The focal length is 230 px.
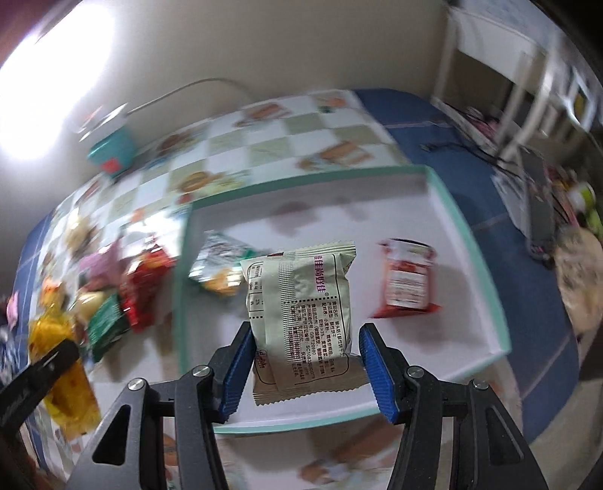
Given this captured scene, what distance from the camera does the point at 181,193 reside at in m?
0.28

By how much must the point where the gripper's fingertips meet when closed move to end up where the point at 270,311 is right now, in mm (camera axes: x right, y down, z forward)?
(-18, -14, -18)

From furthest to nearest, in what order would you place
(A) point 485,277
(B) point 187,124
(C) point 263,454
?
(B) point 187,124, (A) point 485,277, (C) point 263,454

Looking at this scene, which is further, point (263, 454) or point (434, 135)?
point (434, 135)

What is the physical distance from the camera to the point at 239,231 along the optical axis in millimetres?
245

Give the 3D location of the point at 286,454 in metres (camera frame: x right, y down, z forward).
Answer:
(-0.016, 0.162, 0.150)

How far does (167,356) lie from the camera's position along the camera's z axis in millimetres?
192

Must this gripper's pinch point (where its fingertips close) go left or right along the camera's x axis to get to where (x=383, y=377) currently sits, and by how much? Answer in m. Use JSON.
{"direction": "right", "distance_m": 0.028}

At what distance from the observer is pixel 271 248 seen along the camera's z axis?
234 mm

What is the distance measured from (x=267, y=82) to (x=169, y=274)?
40.0cm

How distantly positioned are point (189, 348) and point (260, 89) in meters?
0.47

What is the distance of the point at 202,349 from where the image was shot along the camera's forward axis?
19.3cm

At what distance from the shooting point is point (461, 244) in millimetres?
214

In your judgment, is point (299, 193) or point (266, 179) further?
point (266, 179)

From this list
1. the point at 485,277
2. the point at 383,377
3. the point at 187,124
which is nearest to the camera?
the point at 383,377

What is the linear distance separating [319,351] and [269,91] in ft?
1.58

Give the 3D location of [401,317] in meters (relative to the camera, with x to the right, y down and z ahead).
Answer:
(0.088, 0.048, 0.196)

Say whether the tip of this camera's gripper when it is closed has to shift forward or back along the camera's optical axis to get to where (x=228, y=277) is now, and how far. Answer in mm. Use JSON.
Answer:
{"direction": "forward", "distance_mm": 61}

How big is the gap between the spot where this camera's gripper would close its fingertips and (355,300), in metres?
0.09

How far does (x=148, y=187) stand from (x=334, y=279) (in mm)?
355

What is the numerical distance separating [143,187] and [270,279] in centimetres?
34.2

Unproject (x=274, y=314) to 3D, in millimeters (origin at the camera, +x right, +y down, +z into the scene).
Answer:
(-15, 24, 110)

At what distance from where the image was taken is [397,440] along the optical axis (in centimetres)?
14.7

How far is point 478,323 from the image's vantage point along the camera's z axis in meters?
0.18

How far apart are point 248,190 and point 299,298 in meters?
0.17

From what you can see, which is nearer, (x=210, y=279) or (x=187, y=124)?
(x=210, y=279)

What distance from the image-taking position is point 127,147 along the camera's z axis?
0.32m
